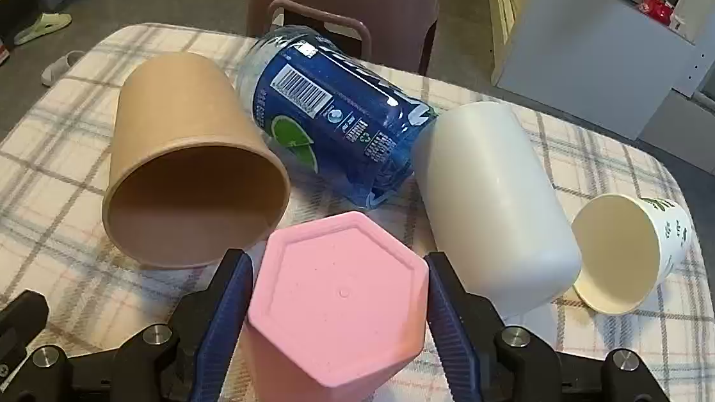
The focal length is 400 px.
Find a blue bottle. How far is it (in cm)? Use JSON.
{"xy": [345, 124], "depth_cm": 19.5}
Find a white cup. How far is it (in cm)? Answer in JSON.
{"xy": [633, 242], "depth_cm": 16.8}
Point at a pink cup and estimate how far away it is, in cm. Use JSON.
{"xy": [338, 297], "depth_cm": 9.9}
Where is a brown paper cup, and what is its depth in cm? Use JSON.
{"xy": [196, 182], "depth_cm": 22.8}
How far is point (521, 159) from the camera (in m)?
0.181
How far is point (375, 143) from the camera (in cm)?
18.8
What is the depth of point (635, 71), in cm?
96.5
